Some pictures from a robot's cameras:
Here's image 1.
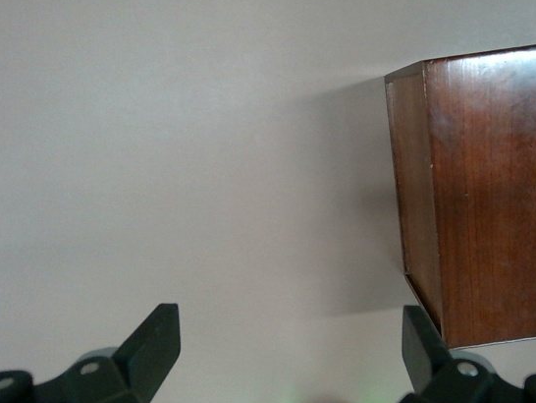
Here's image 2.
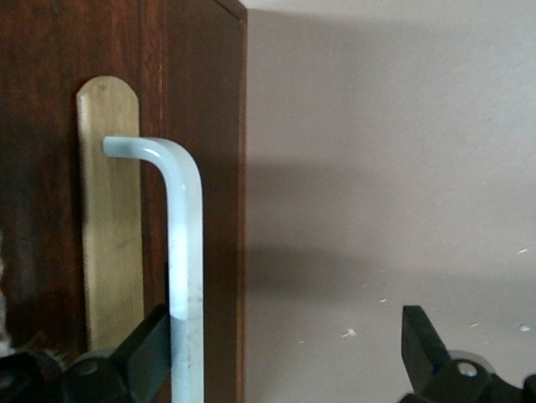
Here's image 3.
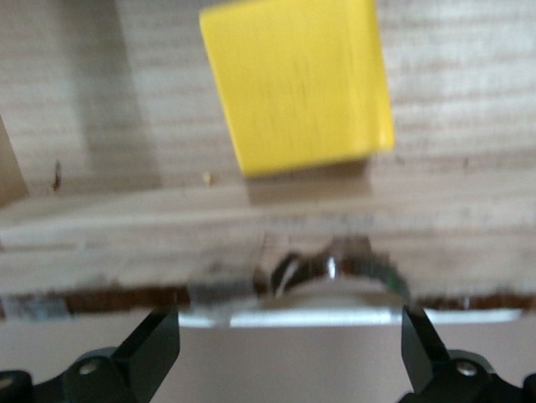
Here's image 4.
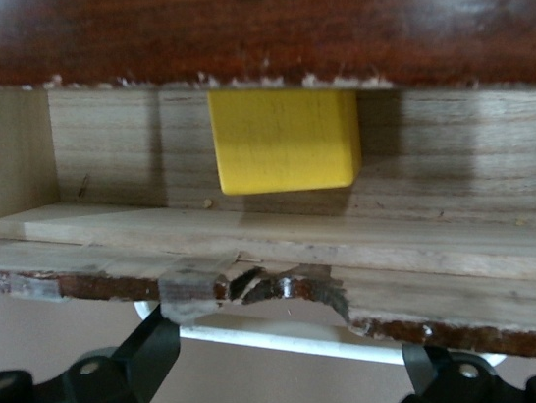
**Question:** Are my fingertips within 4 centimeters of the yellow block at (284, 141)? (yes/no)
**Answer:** No

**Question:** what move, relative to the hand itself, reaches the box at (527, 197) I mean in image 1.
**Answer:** Right 25.1 centimeters, then up 2.1 centimeters, then forward 26.6 centimeters

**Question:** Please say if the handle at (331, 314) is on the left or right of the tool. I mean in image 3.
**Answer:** Right

